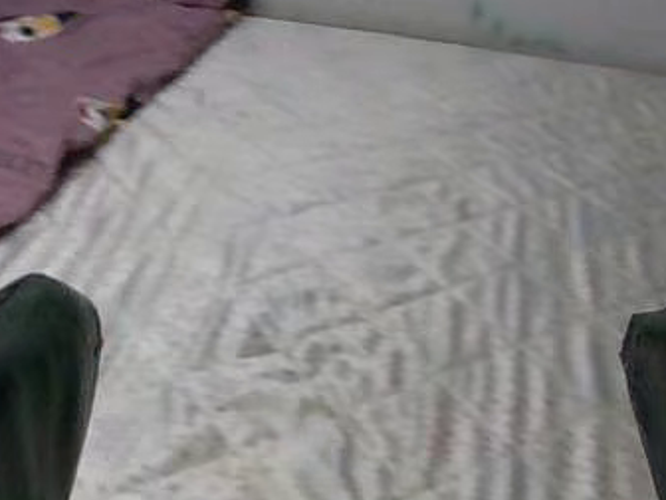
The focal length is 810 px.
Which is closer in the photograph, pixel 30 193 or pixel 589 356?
pixel 589 356

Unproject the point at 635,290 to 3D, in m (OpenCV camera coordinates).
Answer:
(0.305, 0.042, 0.822)

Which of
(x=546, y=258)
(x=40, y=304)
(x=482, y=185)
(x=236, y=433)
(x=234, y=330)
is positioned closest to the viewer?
(x=40, y=304)

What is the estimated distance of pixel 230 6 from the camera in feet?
4.504

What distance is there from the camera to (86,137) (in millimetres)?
962

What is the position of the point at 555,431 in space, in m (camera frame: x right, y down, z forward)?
(0.178, 0.145, 0.643)

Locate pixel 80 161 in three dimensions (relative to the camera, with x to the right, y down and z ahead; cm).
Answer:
(-30.0, -10.4, 95.3)

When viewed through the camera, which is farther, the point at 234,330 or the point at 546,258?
the point at 546,258

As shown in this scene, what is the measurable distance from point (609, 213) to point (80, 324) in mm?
929

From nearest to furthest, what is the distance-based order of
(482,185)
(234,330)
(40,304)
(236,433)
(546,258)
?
(40,304) → (236,433) → (234,330) → (546,258) → (482,185)

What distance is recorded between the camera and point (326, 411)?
64.0cm

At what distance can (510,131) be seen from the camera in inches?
44.09

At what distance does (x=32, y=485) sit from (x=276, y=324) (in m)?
0.651

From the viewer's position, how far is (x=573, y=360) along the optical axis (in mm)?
722

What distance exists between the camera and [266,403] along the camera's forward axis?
0.643 metres

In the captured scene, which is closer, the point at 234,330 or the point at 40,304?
the point at 40,304

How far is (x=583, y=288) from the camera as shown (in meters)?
0.816

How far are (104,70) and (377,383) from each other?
0.668 m

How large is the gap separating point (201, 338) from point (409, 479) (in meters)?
0.225

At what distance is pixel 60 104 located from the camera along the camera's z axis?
1.010 m

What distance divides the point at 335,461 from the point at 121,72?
28.14 inches

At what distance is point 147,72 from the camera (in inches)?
44.57

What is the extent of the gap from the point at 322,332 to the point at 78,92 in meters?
0.531
